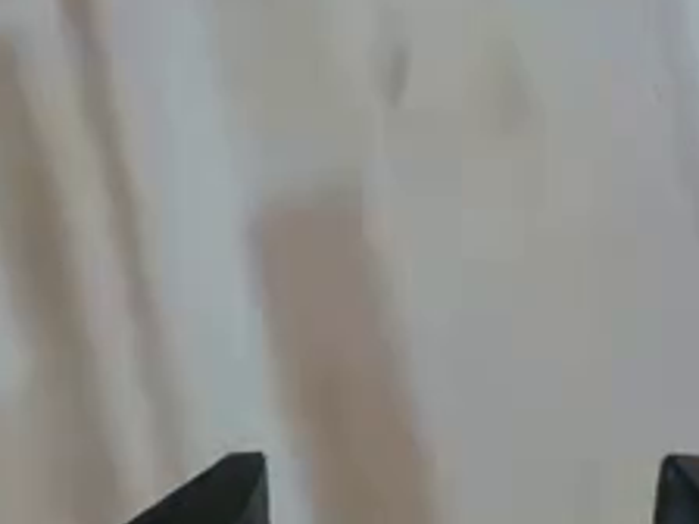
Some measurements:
At what distance from the camera does pixel (638, 95) appear?
A) 26.8 cm B) 5.8 cm C) 57.8 cm D) 12.4 cm
A

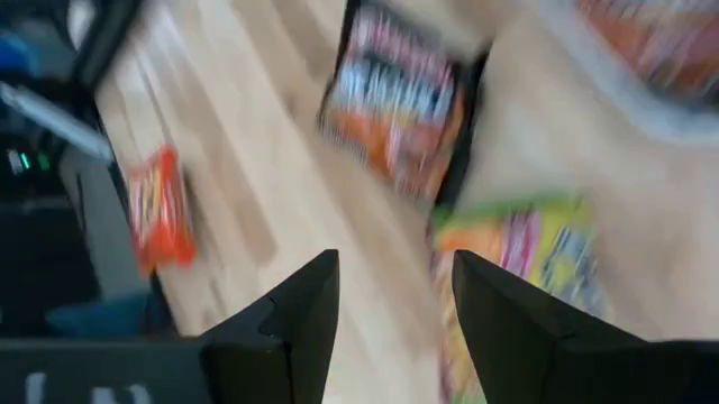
At what distance from the camera does pixel (525, 69) appear?
A) 25.7 cm B) 51.5 cm C) 12.8 cm
A

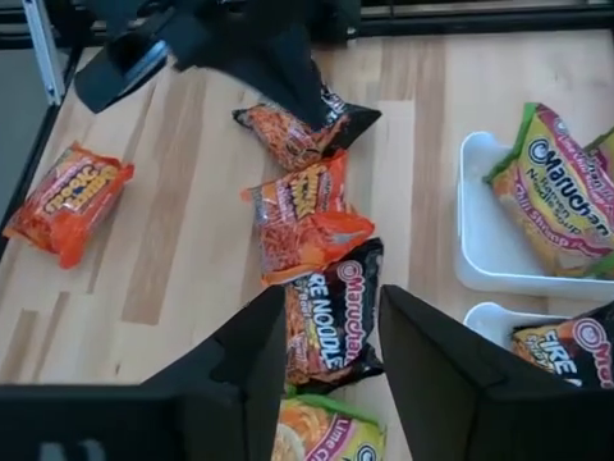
At what distance from the camera does pixel (47, 137) appear?
A) 156.9 cm B) 94.1 cm C) 56.5 cm D) 33.9 cm
C

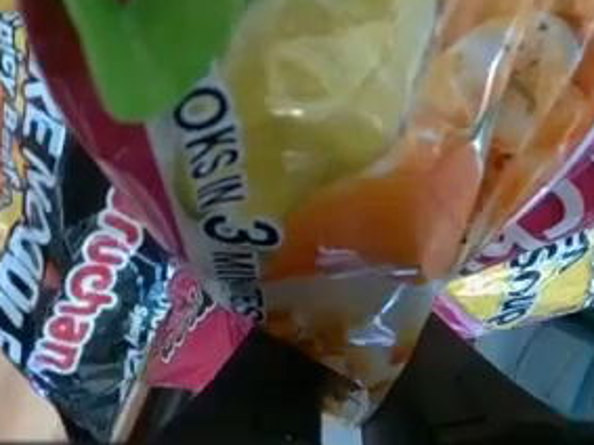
At what distance from the camera does pixel (355, 357) appear?
A) 3.7 cm B) 0.9 cm C) 7.7 cm D) 1.8 cm
C

